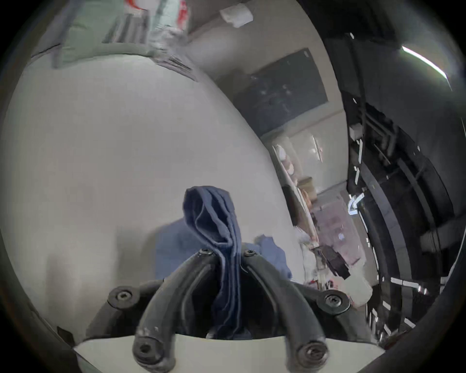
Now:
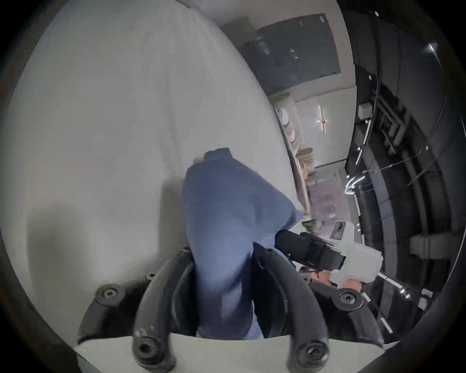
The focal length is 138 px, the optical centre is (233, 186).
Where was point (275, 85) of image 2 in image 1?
[268, 124]
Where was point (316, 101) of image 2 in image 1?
[309, 132]
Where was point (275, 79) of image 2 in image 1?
[269, 118]
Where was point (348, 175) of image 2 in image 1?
[350, 196]
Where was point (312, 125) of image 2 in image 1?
[308, 155]
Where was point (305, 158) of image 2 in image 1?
[306, 187]
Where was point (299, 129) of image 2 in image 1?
[297, 161]
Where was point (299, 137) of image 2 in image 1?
[297, 169]
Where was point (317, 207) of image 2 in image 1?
[325, 231]
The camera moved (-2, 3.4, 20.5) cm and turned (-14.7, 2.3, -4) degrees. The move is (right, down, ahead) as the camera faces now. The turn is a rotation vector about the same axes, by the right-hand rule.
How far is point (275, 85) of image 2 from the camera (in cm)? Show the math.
In image 1: (268, 124)
Lens distortion: too large to triangulate
Depth by eye ~ 231.5 cm
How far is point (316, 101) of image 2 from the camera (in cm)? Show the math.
In image 1: (309, 132)
Lens distortion: too large to triangulate
Depth by eye ~ 249.9 cm
